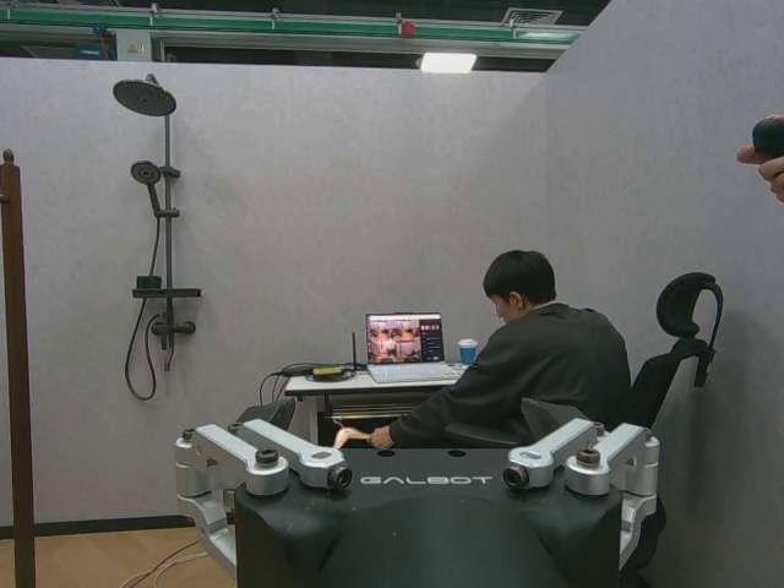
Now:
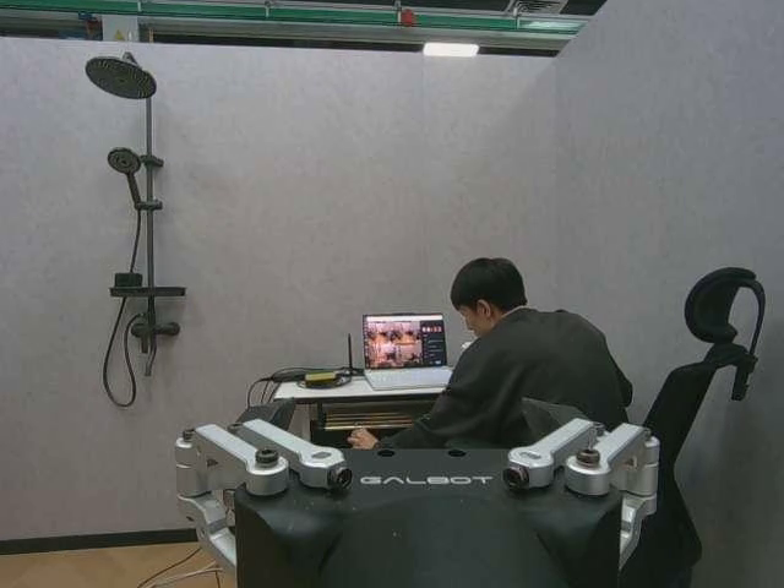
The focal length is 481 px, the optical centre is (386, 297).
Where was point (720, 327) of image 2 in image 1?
[685, 324]
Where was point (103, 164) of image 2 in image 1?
[125, 175]
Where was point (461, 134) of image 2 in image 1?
[457, 145]
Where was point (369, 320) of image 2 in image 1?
[371, 319]
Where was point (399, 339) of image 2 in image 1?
[400, 337]
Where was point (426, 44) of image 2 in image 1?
[425, 56]
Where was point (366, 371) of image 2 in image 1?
[369, 366]
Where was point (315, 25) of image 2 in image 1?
[319, 36]
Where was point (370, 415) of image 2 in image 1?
[374, 406]
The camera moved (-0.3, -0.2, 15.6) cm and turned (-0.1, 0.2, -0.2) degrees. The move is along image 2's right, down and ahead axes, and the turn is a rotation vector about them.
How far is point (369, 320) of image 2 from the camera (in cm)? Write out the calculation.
In image 1: (371, 319)
Lens distortion: small
With the camera's turn undone = (371, 319) rotated by (0.1, -0.2, 0.2) degrees = (369, 318)
Disparity in y = 318 − 320 = -2 px, too small to triangulate
Estimated depth ≈ 197.2 cm
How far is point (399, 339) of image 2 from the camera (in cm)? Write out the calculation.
In image 1: (400, 337)
Lens distortion: small
With the camera's turn undone = (400, 337) rotated by (0.1, -0.2, 0.2) degrees = (398, 336)
Disparity in y = 336 − 339 = -3 px, too small to triangulate
Estimated depth ≈ 198.2 cm
